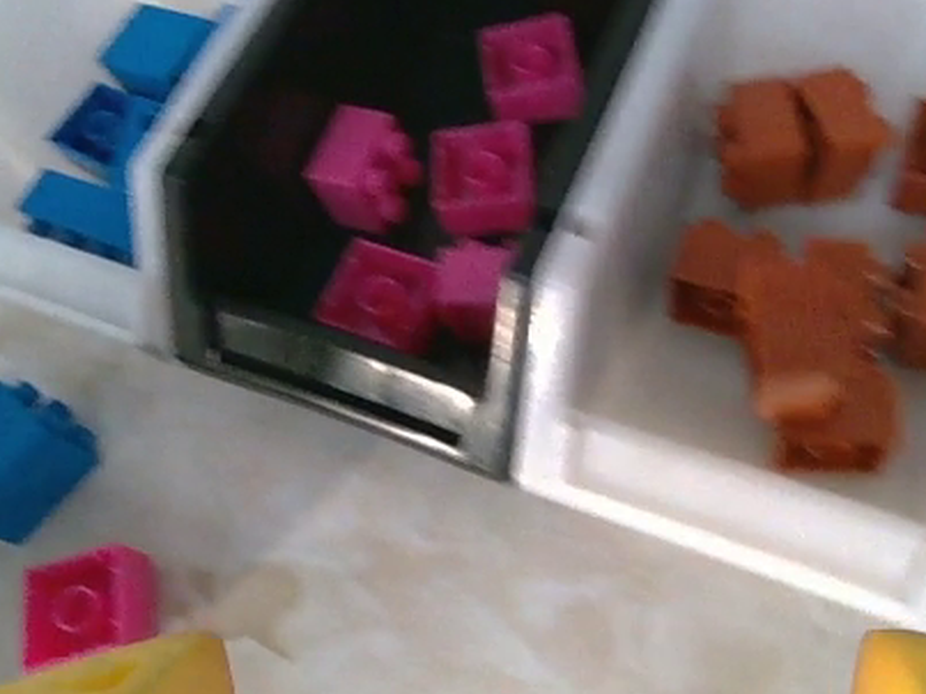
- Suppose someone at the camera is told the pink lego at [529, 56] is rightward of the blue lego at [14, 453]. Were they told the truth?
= yes
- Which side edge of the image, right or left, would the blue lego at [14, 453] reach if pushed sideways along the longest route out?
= right
